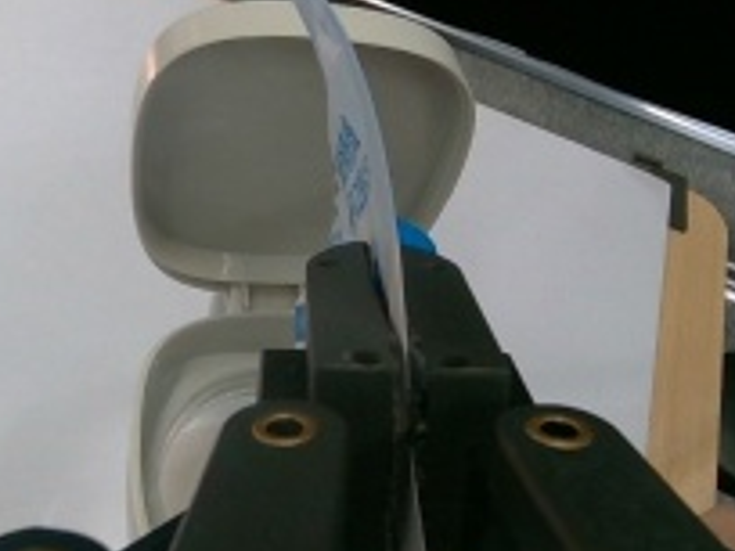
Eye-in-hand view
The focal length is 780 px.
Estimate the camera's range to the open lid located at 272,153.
The depth is 7.0 inches.
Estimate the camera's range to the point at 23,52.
The depth is 15.1 inches.
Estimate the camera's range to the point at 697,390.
The depth is 14.8 inches.
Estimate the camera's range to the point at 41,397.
The depth is 11.0 inches.
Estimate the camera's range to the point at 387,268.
The depth is 4.4 inches.
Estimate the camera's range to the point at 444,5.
The depth is 56.5 inches.
